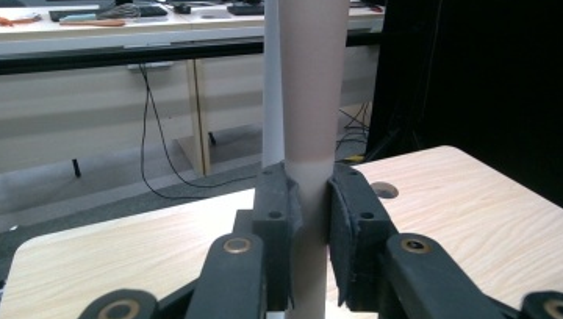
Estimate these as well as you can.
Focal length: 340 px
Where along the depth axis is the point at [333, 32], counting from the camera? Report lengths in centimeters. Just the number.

7.9

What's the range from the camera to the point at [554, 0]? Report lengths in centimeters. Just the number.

103.5

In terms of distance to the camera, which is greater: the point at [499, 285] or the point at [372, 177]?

point at [372, 177]

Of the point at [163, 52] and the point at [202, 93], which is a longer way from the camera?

point at [202, 93]

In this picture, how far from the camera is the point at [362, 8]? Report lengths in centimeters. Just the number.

183.6

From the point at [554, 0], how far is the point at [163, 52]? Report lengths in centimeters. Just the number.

116.7

